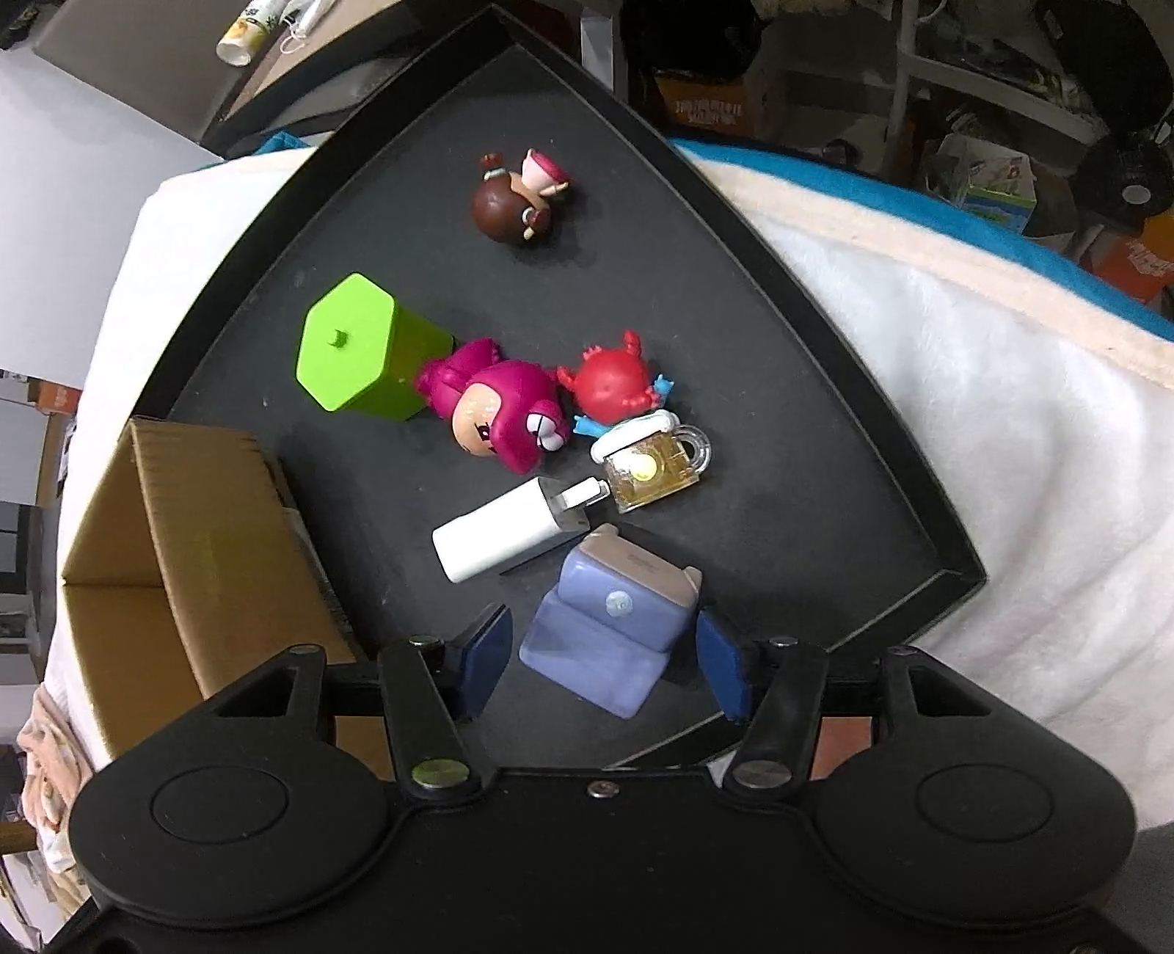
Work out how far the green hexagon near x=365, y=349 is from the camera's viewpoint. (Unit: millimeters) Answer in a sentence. The camera sees the green hexagon near x=365, y=349 at a depth of 190 mm.
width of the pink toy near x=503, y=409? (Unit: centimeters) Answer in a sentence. The real-world width of the pink toy near x=503, y=409 is close to 4.0 cm.
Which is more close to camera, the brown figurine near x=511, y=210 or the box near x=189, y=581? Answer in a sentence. Between the box near x=189, y=581 and the brown figurine near x=511, y=210, the nearer to the camera turns out to be the box.
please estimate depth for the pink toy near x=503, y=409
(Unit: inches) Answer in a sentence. The pink toy near x=503, y=409 is at a depth of 7.2 in.
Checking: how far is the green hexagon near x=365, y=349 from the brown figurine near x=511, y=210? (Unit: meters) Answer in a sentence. Measured point to point, the green hexagon near x=365, y=349 and the brown figurine near x=511, y=210 are 0.081 m apart.
